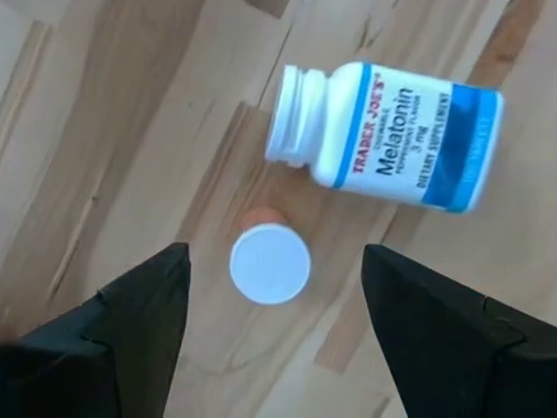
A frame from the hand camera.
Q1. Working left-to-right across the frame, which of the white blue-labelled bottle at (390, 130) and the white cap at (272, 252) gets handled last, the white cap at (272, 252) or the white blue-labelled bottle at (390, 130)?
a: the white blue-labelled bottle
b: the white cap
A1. a

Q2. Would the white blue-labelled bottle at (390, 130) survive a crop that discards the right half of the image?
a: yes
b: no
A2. b

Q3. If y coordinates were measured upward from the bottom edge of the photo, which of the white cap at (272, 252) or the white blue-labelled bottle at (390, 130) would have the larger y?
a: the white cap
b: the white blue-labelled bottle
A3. b

